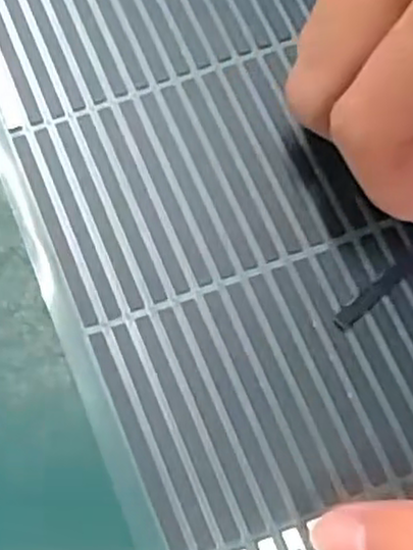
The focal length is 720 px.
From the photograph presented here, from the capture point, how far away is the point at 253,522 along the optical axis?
0.579 ft

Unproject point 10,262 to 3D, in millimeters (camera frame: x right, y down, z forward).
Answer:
(-54, -3, 192)

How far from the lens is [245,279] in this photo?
199mm

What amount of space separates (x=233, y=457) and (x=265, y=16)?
0.133m

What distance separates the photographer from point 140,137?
0.696 feet

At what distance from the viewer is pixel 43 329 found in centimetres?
18.6

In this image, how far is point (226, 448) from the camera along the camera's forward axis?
0.184 meters

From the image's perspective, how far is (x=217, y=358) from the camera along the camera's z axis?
7.54 inches

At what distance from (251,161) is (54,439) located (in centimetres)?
9.6

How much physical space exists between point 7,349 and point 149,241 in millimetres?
49

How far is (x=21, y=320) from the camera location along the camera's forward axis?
186mm

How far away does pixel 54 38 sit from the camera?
221 millimetres

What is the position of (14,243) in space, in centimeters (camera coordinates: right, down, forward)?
(-5.3, -0.9, 19.4)

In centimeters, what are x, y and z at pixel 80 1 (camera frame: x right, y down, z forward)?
(-4.0, -8.4, 22.6)

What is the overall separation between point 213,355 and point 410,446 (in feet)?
0.175

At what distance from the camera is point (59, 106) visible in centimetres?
21.1

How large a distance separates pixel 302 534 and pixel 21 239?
0.105 m
